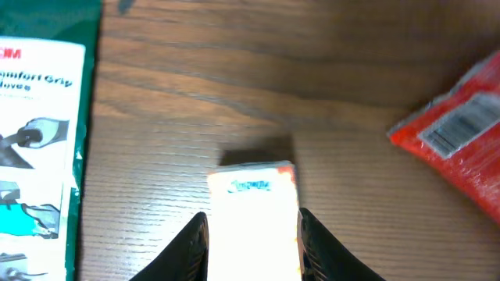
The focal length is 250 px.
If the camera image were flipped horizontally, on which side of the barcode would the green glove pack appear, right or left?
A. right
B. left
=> A.
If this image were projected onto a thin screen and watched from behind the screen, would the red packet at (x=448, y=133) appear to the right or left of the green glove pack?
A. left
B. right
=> A.
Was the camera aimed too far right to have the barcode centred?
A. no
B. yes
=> A.
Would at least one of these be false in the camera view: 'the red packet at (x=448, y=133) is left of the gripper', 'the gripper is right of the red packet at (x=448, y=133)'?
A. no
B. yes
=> B.
